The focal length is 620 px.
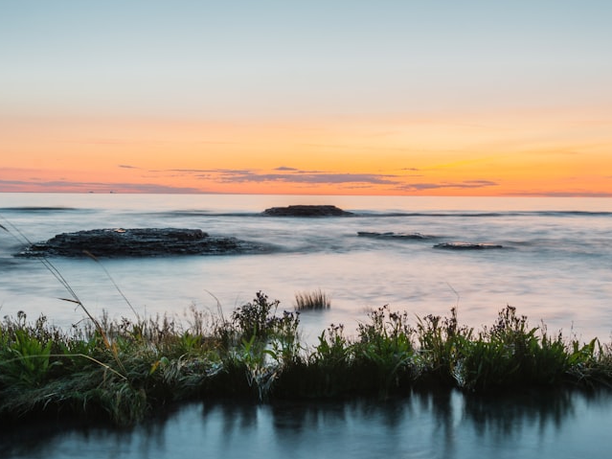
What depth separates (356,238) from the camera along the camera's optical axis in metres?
43.0

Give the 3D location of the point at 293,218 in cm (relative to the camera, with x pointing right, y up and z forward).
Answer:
(-128, 115, 6631)

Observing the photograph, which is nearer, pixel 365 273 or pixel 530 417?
pixel 530 417

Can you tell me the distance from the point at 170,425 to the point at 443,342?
412cm

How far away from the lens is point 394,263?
1163 inches

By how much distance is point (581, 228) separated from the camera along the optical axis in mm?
56655

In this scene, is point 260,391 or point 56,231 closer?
point 260,391

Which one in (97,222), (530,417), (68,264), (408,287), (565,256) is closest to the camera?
(530,417)

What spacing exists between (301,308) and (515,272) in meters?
13.4

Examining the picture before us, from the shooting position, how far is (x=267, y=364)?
876 centimetres

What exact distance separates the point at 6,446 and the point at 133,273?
59.8 ft

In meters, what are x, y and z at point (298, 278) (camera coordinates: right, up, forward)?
(-0.29, -1.96, 24.62)

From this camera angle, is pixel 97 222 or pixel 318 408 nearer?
pixel 318 408

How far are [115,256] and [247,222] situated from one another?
3483 centimetres

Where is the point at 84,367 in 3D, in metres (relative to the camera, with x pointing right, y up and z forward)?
(-2.77, -1.74, 7.81)

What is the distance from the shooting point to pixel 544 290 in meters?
21.7

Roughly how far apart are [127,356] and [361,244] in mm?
31704

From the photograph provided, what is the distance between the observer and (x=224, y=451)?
647 centimetres

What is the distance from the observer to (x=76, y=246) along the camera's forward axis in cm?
2838

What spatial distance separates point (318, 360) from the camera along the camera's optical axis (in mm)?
8352

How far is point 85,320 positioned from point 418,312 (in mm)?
8846

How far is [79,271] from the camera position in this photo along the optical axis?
80.7 ft

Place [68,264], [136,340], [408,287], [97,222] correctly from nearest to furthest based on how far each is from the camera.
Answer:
[136,340]
[408,287]
[68,264]
[97,222]
